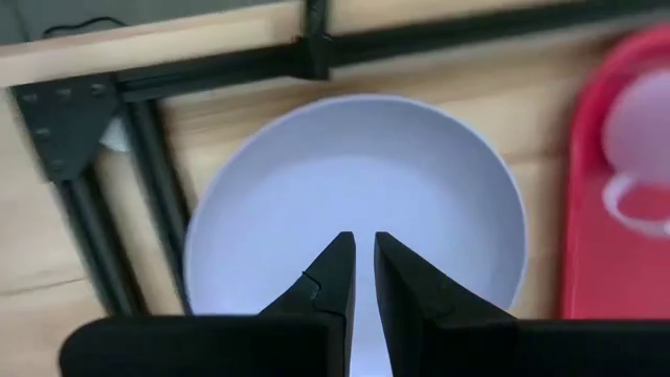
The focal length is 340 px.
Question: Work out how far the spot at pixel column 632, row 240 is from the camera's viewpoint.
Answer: About 301 mm

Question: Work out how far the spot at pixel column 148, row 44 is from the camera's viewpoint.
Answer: About 224 mm

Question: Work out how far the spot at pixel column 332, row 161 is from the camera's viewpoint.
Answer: About 255 mm

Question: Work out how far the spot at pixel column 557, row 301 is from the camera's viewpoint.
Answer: About 310 mm

